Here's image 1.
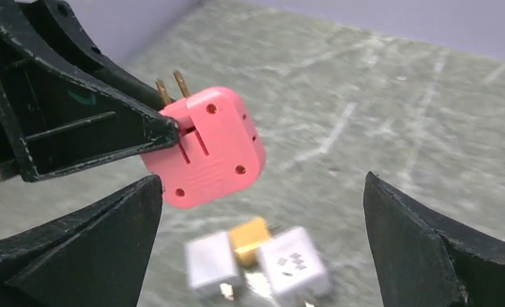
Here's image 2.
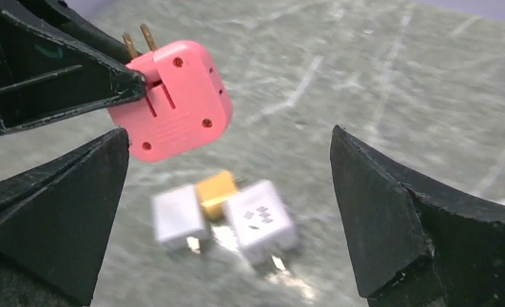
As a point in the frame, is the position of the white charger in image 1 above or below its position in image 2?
below
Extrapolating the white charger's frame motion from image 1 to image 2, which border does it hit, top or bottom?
top
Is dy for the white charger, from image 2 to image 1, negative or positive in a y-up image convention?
negative
